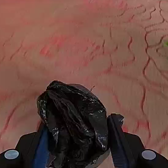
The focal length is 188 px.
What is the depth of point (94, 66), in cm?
19.3
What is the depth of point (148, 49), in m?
0.22
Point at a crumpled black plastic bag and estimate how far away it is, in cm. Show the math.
Location: (75, 124)
Edges: (50, 132), (107, 121)
Apparent size = √((107 − 50)² + (132 − 121)²) = 58 px
True size ≈ 3.2 cm
Depth = focal length × true size ÷ apparent size = 188 × 3.2 ÷ 58 = 10.4 cm
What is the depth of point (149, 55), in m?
0.21
